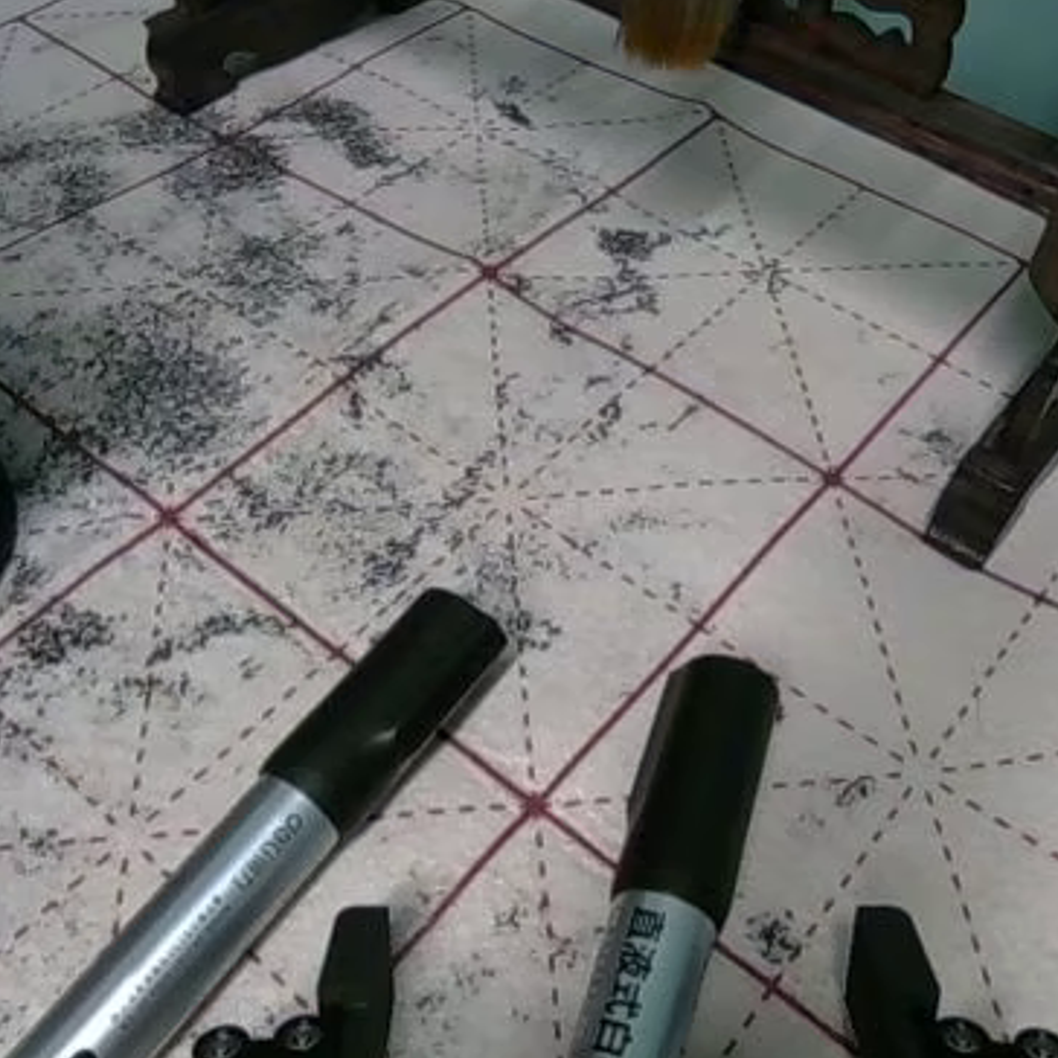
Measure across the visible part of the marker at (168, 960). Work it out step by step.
True size ≈ 1.6 cm
Endpoints: (128, 925), (208, 996)
Apparent size = √((208 − 128)² + (996 − 925)²) = 107 px
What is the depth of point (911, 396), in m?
0.267
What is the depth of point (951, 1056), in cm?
13.5
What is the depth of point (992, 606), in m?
0.231
